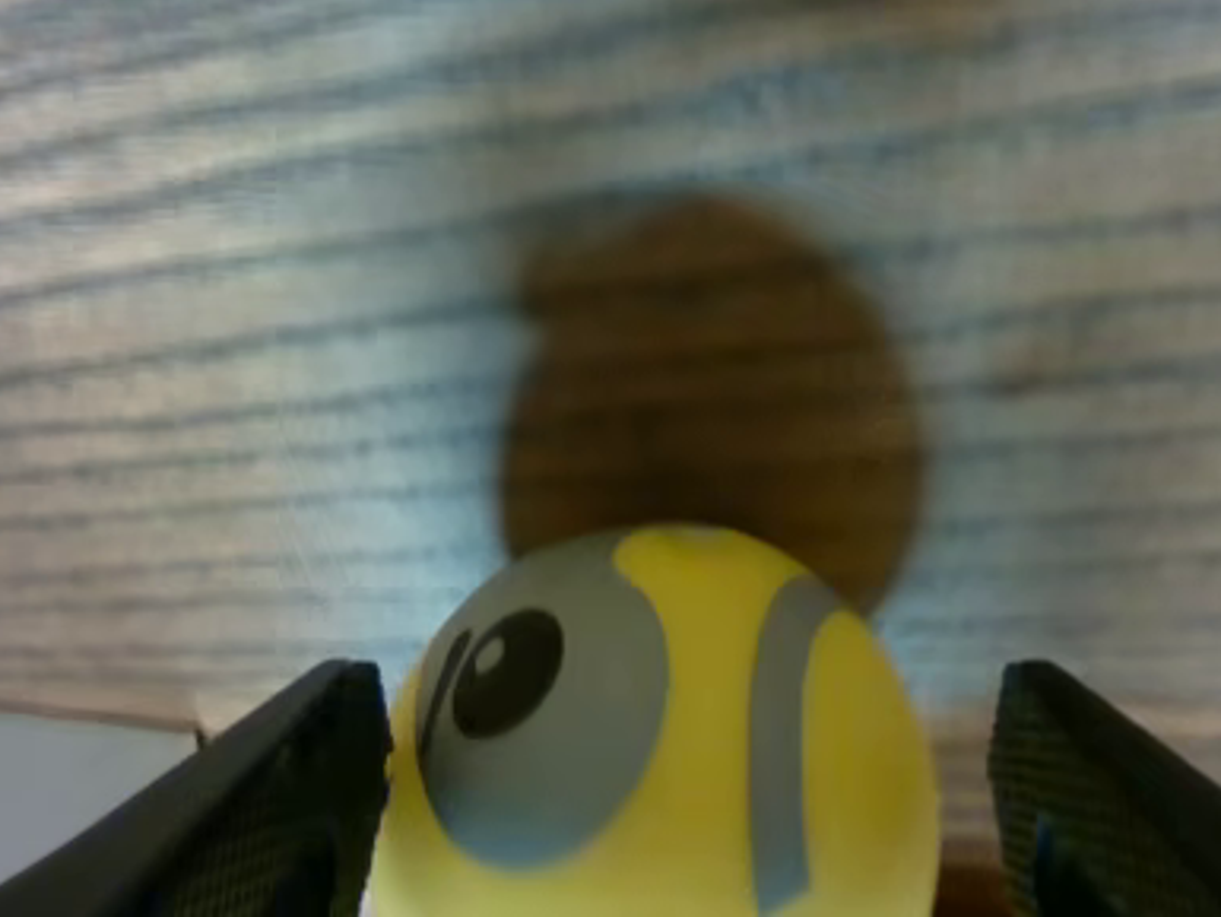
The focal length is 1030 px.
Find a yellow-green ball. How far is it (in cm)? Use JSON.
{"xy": [664, 753], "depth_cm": 8.8}
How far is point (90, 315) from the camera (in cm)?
12.2
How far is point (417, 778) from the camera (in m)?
0.094
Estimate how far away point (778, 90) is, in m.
0.100
